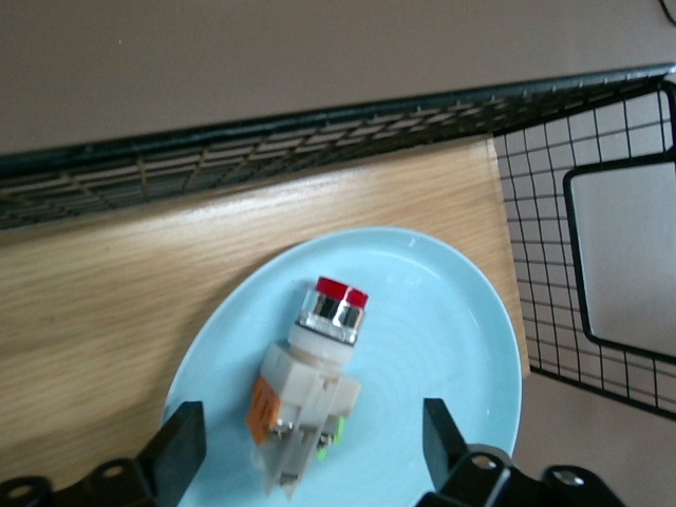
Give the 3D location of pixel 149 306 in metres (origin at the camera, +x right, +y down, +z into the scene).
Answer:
(-0.077, 0.020, 0.163)

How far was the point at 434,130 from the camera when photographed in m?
0.162

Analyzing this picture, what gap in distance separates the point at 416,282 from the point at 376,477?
0.334 ft

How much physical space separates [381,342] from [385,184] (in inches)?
3.14

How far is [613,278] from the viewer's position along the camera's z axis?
0.556 meters

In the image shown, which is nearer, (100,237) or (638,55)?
(100,237)

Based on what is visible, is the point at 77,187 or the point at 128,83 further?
the point at 128,83

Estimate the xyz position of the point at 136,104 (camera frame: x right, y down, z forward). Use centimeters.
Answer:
(-14.9, -11.2, 29.6)

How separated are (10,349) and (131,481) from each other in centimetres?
8.1

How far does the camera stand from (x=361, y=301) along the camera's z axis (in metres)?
0.171

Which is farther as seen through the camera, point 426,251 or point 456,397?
point 456,397

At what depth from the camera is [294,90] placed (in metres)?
0.346

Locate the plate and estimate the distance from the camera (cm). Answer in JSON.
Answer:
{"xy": [444, 349], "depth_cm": 21.7}

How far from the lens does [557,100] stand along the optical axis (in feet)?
0.495

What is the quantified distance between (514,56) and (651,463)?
63.4 centimetres

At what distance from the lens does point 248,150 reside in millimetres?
104

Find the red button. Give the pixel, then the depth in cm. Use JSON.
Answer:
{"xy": [313, 381], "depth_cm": 15.5}

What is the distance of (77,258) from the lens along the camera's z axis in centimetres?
15.2

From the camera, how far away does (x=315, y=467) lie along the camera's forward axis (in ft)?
0.631
